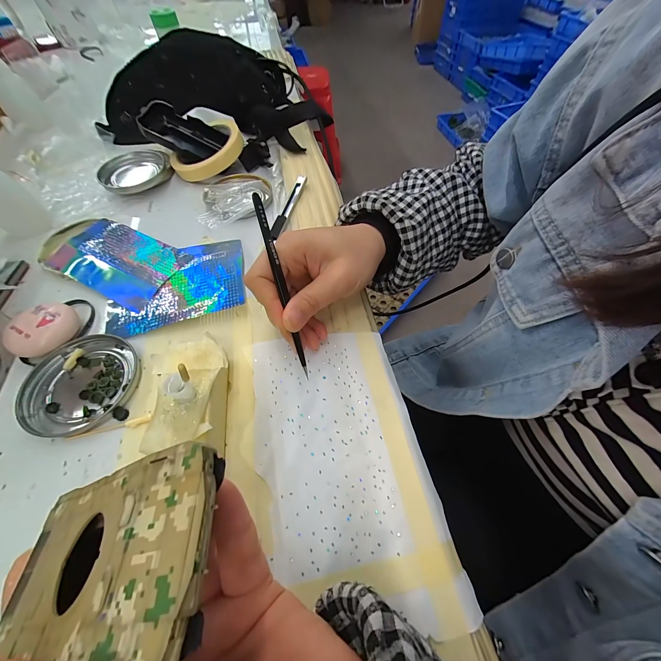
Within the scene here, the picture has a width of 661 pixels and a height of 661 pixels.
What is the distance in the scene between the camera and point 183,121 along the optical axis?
368mm

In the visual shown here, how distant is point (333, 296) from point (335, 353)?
0.156ft

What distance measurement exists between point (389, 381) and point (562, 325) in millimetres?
123

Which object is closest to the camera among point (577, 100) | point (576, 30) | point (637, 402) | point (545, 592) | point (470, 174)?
point (637, 402)

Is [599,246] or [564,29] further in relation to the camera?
[564,29]

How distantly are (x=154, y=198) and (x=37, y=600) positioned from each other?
1.241 feet

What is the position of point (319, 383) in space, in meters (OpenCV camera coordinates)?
(-0.008, 0.041, 0.218)

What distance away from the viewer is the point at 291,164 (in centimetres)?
38.0

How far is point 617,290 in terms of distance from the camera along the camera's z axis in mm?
131

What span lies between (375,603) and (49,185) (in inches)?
21.31

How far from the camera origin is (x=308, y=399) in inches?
8.33

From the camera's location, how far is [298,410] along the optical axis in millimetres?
207

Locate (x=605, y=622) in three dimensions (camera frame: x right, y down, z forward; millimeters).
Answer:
(190, 201, 196)

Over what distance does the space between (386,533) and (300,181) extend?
347 millimetres

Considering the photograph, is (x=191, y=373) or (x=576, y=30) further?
(x=576, y=30)

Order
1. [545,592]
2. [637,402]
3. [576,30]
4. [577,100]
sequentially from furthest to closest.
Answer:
1. [576,30]
2. [545,592]
3. [577,100]
4. [637,402]

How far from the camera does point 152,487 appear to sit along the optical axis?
0.083 metres

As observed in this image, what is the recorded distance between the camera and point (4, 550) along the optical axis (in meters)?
0.163

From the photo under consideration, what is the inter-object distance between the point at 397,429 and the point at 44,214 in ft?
1.420

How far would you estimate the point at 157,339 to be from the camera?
0.238 metres

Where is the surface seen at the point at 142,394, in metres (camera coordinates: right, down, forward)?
(-0.142, 0.049, 0.216)

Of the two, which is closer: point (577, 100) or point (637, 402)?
point (637, 402)

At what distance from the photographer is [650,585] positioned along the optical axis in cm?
16.7
